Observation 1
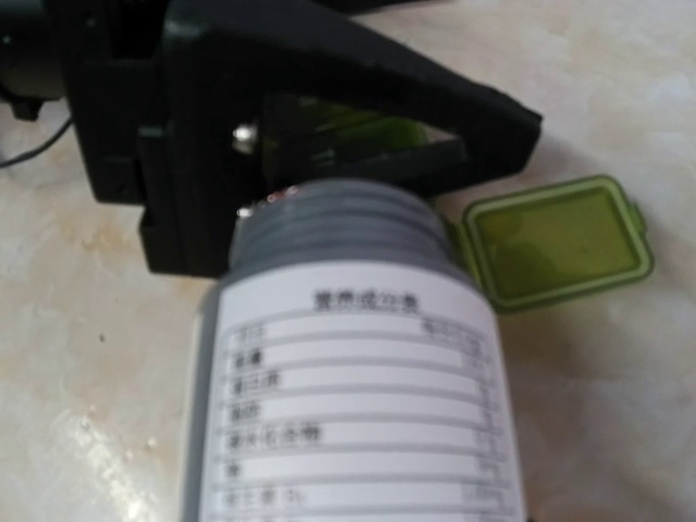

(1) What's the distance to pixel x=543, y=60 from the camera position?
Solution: 16.9 centimeters.
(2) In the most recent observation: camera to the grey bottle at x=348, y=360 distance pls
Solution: 6.5 centimeters.
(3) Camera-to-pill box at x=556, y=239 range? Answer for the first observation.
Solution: 12.4 centimeters.
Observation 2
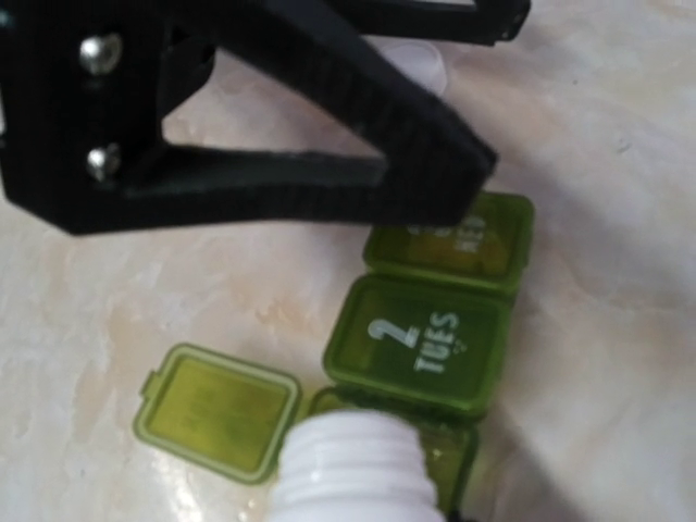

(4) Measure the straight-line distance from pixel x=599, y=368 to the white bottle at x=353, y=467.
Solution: 7.7 centimeters.
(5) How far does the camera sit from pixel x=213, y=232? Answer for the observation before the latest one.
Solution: 11.1 centimeters.
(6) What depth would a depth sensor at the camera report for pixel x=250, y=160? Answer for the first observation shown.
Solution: 10.0 centimeters.
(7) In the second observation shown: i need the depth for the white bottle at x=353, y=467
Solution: 8.7 centimeters.
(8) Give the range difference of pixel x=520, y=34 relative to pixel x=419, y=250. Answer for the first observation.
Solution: 9.1 centimeters.
